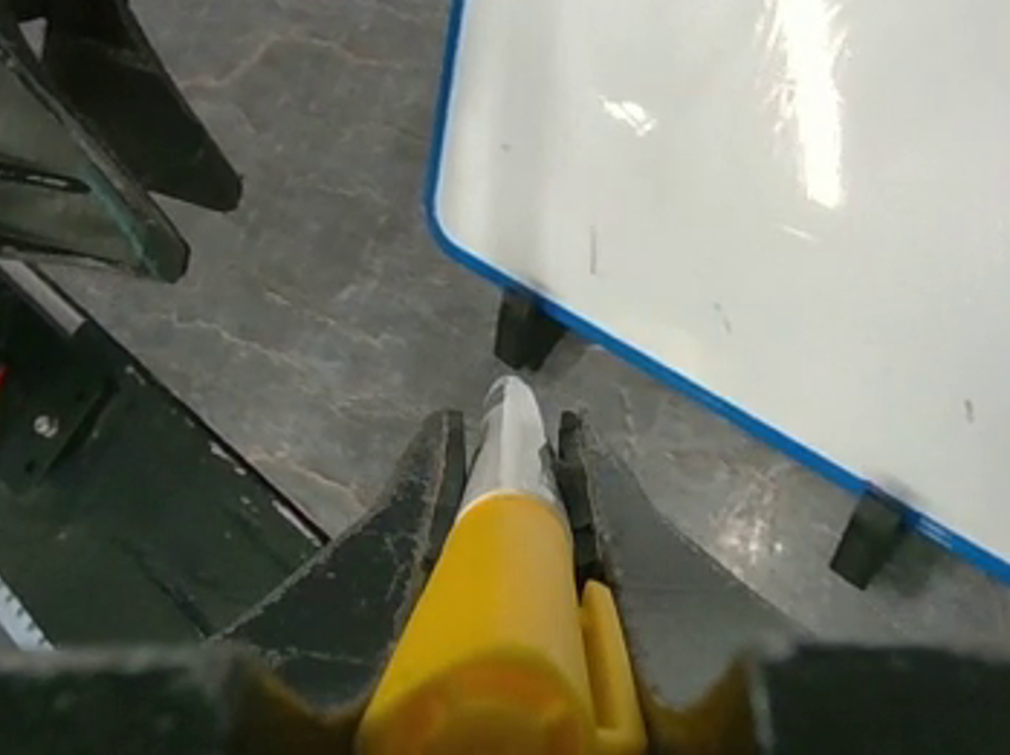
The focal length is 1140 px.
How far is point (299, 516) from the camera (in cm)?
46.9
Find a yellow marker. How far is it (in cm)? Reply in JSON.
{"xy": [499, 739], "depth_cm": 6.5}
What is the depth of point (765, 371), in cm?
36.2
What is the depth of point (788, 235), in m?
0.347
